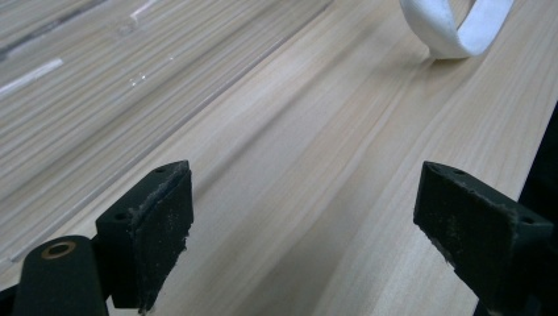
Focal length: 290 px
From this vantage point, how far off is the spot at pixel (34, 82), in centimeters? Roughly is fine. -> About 16 centimeters
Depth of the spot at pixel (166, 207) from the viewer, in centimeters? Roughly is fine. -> About 8 centimeters
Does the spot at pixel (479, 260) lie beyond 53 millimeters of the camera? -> Yes
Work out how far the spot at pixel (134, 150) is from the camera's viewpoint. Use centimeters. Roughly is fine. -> About 15 centimeters
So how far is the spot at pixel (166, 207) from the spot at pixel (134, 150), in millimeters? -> About 88 millimeters
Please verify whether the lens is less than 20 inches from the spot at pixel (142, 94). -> Yes
